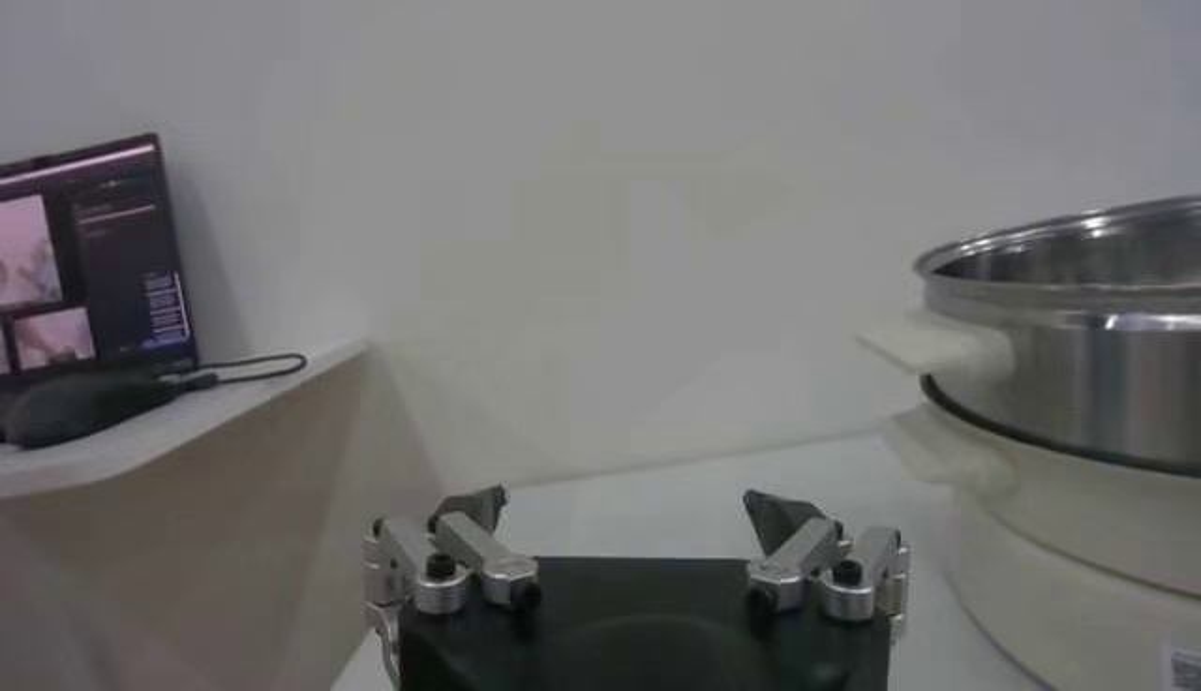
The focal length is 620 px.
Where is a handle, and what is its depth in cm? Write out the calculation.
Position in the image: (931, 344)
Endpoints: (856, 338), (1010, 348)
Size in pixels = √((1010 − 856)² + (348 − 338)²) = 154 px
Physical size ≈ 7.8 cm
Depth = focal length × physical size ÷ size in pixels = 620 × 7.8 ÷ 154 = 31.4 cm
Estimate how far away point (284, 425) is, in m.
0.743
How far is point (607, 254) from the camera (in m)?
0.656
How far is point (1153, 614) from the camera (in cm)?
25.8
